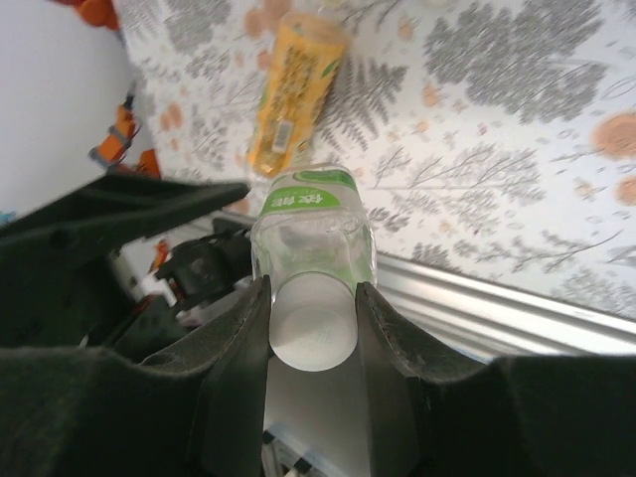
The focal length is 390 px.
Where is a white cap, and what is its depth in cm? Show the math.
Position in the image: (312, 322)
Edge pixels: (313, 272), (313, 371)
Size in the image = 371 − 272 = 99 px
Physical size ≈ 3.5 cm
Depth = focal length × physical size ÷ size in the image = 390 × 3.5 ÷ 99 = 13.8 cm
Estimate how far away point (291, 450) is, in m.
0.81
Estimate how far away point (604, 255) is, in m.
0.29
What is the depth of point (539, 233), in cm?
31.7
